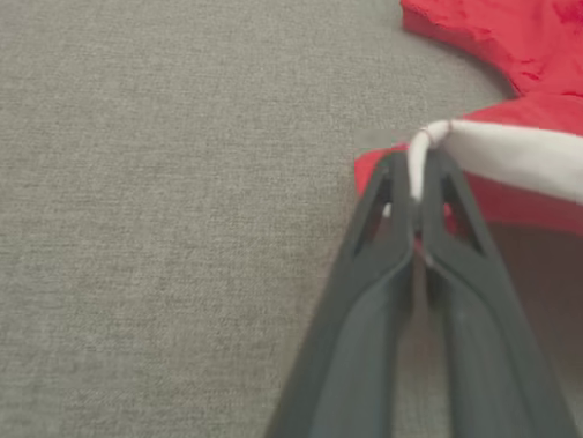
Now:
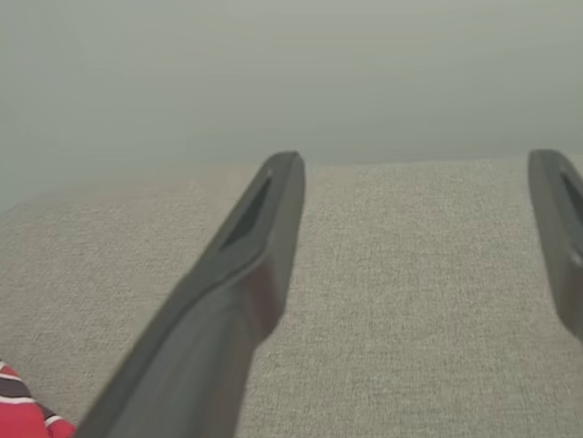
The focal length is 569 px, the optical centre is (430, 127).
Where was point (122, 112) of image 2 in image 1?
out of view
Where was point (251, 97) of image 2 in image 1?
out of view
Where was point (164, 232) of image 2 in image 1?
out of view
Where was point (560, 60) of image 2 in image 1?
out of view
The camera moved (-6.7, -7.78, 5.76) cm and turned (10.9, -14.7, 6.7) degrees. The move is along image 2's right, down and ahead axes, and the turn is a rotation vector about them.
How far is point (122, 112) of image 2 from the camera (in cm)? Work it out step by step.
In image 1: out of view, so can't triangulate
Depth by eye ~ 69.2 cm
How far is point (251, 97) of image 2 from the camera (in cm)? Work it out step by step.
In image 1: out of view, so can't triangulate
Depth by eye ~ 68.7 cm
